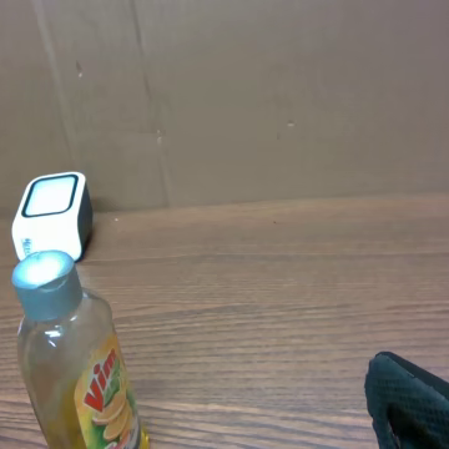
the yellow dish-soap bottle depth estimate - 8 inches
the yellow dish-soap bottle left or right of hand - left
